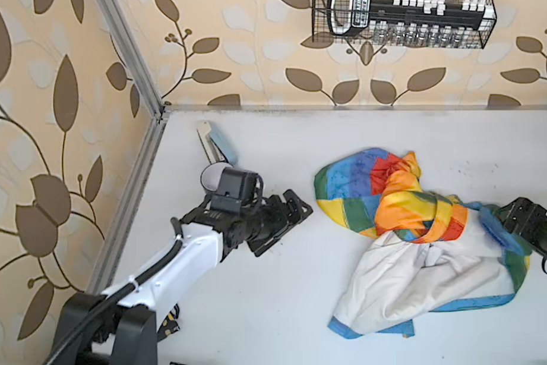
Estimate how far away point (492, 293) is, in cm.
89.8
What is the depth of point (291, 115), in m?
1.219
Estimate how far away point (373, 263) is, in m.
0.876
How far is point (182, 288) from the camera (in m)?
0.536
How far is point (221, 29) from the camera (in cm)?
106.6
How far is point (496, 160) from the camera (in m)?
1.110
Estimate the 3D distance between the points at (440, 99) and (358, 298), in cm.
64.1
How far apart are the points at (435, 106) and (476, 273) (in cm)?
52.6
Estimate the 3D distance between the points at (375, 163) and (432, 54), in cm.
32.8
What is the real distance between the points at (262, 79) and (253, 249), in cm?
54.4
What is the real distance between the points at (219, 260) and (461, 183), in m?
0.651
